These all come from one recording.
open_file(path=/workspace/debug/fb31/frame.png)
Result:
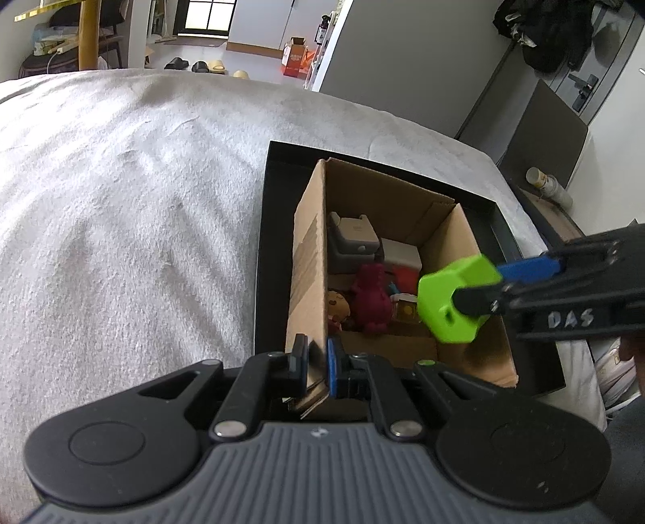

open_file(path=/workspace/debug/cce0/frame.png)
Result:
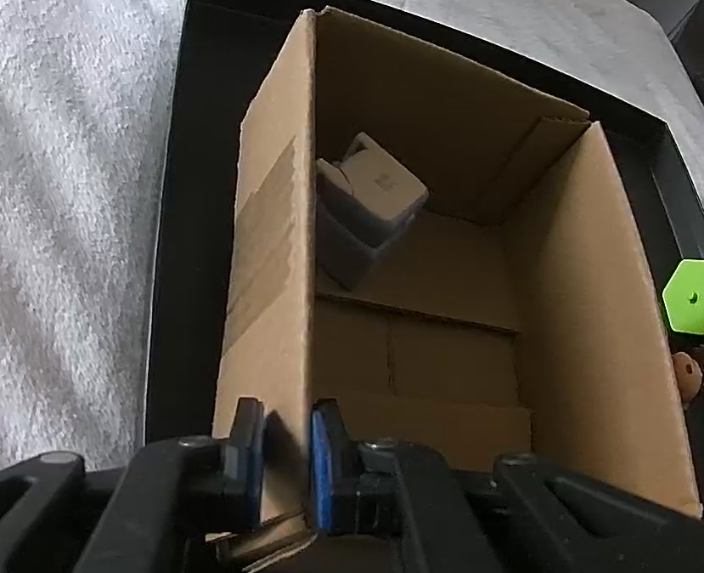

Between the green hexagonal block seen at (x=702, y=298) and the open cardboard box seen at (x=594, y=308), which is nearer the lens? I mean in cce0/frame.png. open cardboard box
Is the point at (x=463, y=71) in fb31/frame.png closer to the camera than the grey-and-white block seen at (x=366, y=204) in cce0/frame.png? No
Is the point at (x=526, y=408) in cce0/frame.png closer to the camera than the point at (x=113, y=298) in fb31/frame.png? No
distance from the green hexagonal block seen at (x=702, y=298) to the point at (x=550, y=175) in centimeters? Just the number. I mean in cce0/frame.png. 18.4
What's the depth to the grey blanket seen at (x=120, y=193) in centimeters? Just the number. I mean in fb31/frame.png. 30.0
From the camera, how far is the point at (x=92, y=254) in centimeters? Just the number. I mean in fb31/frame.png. 24.4
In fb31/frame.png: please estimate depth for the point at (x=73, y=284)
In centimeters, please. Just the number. 22.0
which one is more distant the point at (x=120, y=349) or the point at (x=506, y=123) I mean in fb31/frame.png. point at (x=506, y=123)
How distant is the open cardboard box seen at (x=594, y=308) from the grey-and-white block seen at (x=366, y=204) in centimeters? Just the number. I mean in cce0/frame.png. 11.2
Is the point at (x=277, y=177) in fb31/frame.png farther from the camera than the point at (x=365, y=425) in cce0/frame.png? Yes
